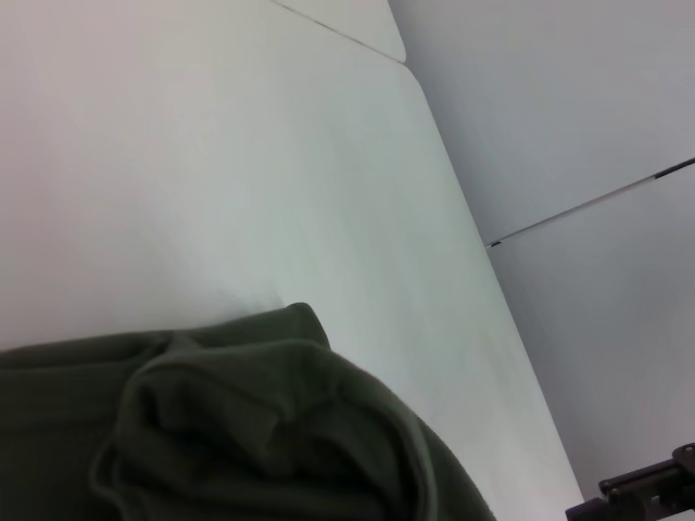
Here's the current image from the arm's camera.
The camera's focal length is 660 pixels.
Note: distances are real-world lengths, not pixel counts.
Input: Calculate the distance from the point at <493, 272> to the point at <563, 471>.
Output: The distance is about 19.1 cm.
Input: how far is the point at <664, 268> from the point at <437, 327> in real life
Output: It comes to 25.5 cm.
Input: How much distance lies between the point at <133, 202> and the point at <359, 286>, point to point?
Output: My estimate is 17.4 cm.
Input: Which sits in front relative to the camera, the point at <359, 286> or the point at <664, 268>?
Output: The point at <359, 286>, by the look of it.
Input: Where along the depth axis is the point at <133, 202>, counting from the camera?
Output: Looks like 29.0 cm.
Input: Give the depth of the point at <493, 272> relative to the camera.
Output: Roughly 64.8 cm from the viewpoint.
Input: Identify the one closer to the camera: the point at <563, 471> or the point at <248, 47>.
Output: The point at <248, 47> is nearer.
